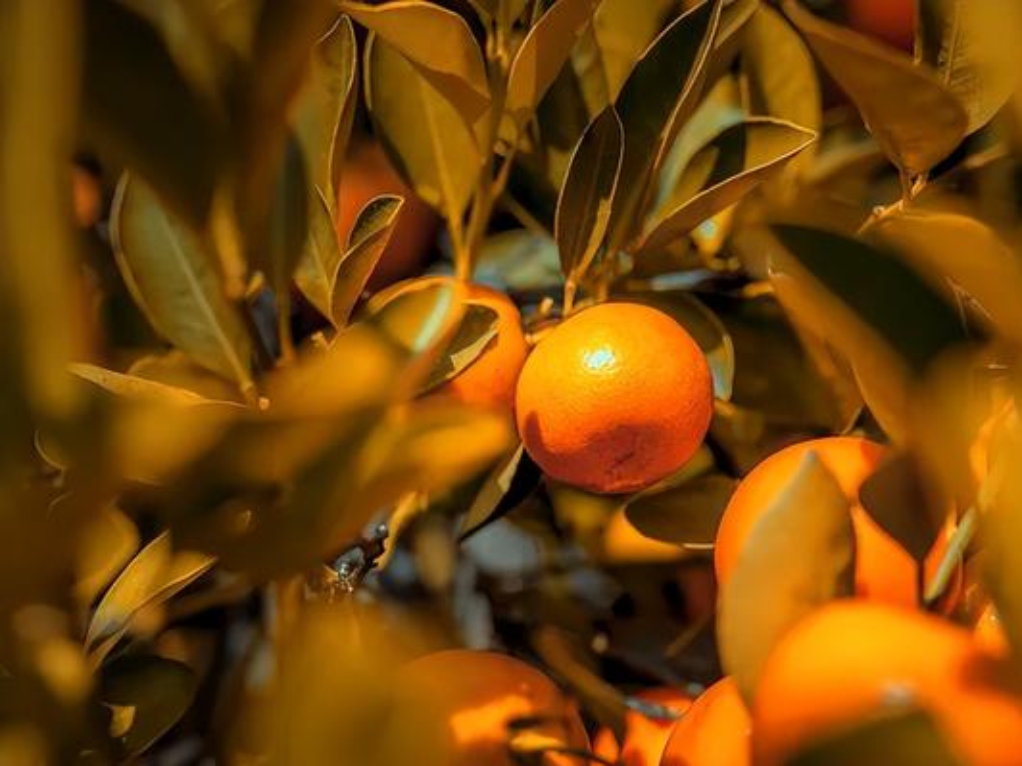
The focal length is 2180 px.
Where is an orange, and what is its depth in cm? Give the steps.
Position in the image: (869, 536)
Endpoints: (742, 482), (957, 576)
Apparent size = √((957 − 742)² + (576 − 482)²) = 235 px
Actual size ≈ 5.3 cm
Depth = focal length × actual size / apparent size = 2180 × 5.3 / 235 = 49.2 cm
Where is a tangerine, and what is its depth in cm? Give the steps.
Position in the image: (613, 398)
Endpoints: (525, 446), (702, 352)
Apparent size = √((702 − 525)² + (446 − 352)²) = 200 px
Actual size ≈ 5.0 cm
Depth = focal length × actual size / apparent size = 2180 × 5.0 / 200 = 54.5 cm
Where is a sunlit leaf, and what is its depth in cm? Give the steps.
Position in the image: (784, 571)
Endpoints: (732, 676), (832, 477)
Apparent size = √((832 − 732)² + (676 − 477)²) = 223 px
Actual size ≈ 4.5 cm
Depth = focal length × actual size / apparent size = 2180 × 4.5 / 223 = 44.0 cm
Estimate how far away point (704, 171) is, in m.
0.594
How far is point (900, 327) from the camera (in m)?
0.423
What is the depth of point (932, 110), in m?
0.504
